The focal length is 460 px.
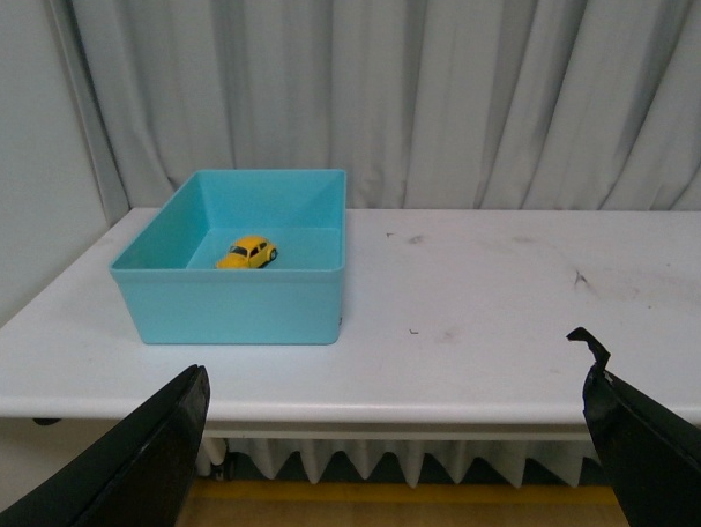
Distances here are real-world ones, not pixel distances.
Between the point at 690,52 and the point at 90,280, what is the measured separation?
35.62 inches

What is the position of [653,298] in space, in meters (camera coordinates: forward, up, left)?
(0.589, -0.045, -0.387)

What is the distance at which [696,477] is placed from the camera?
0.233ft

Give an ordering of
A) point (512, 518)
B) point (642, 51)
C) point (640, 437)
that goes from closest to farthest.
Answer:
point (640, 437)
point (642, 51)
point (512, 518)

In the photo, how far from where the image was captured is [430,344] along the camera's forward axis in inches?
20.05

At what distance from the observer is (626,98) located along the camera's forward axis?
0.686 m

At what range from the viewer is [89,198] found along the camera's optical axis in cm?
70.9

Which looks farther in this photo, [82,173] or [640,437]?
[82,173]

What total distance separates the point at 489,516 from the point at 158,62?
39.39 inches

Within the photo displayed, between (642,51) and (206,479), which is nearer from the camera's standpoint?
(642,51)

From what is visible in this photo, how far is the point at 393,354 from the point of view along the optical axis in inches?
19.52

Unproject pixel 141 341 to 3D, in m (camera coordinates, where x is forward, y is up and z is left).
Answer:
(0.512, -0.088, 0.235)

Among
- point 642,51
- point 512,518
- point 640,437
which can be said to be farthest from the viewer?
point 512,518

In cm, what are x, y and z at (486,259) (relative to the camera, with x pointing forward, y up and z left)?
(68.9, 0.6, -20.3)

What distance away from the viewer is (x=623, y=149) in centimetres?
73.7

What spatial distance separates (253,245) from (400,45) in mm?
349

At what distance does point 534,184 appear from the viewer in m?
0.750

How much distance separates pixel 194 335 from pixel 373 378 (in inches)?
7.91

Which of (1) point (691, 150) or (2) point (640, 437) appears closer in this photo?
(2) point (640, 437)

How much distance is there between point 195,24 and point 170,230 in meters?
0.295

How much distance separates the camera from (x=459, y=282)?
62.5 cm

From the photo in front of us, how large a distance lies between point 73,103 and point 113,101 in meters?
0.054

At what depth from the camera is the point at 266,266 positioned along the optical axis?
2.111ft
